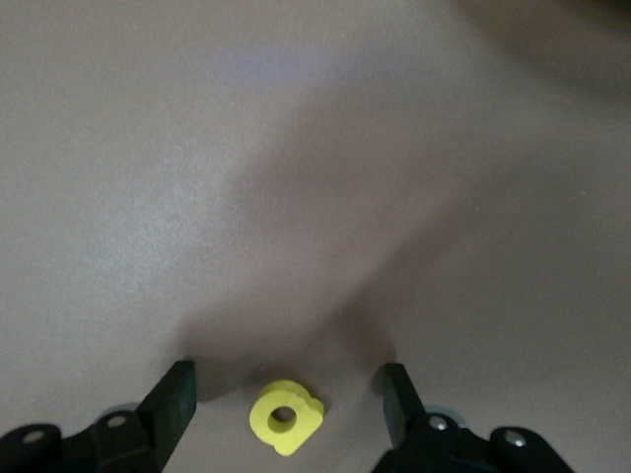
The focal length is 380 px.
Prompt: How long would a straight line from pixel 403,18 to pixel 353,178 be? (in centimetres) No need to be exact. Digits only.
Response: 6

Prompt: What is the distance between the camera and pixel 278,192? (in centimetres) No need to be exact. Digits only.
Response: 14

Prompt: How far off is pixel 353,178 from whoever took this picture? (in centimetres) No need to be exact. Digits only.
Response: 14

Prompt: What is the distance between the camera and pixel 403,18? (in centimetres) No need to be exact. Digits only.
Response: 13

